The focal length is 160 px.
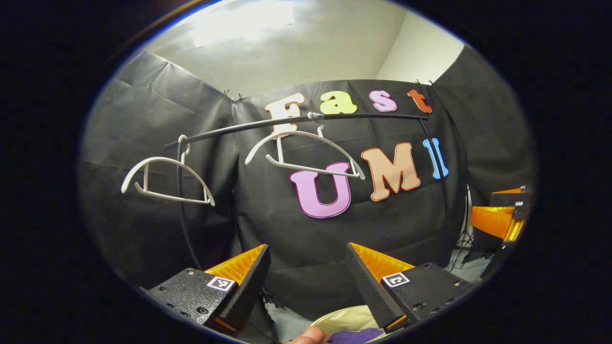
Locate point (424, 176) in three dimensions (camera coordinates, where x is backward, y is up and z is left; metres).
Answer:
(-0.657, -0.009, -0.662)

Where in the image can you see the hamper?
(342, 319)

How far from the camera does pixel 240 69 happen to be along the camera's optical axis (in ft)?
4.932

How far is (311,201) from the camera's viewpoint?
71.2 cm

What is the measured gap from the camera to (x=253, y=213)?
0.697m

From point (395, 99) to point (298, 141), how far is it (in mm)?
788

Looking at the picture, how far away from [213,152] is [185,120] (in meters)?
0.239

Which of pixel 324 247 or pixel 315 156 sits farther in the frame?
pixel 315 156

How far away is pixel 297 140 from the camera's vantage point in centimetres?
79.6

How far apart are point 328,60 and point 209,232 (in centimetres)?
249.4

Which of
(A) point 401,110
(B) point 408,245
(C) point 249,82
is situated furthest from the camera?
(C) point 249,82

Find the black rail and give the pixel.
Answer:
(296, 119)

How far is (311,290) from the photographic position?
0.589 m

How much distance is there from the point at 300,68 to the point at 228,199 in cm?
216.8

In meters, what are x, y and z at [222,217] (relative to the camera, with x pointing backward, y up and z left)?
(-0.604, -0.219, 0.379)

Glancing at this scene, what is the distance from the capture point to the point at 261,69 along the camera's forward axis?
1604 mm

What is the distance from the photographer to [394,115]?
0.395 meters

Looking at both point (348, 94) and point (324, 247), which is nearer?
point (324, 247)

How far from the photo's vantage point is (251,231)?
67.1 centimetres

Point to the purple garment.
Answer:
(360, 336)
